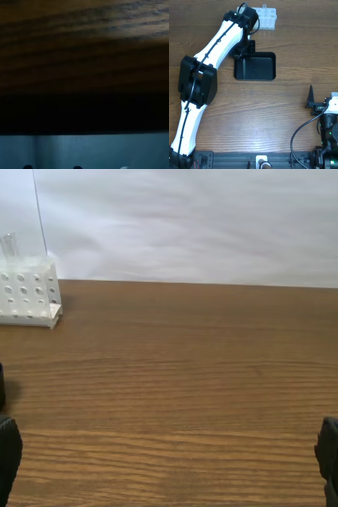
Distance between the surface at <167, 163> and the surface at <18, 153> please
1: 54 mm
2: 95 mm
2
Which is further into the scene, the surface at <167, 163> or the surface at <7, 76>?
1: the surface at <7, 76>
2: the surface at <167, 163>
2
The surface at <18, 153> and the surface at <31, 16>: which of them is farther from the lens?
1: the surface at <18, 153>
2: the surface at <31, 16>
1
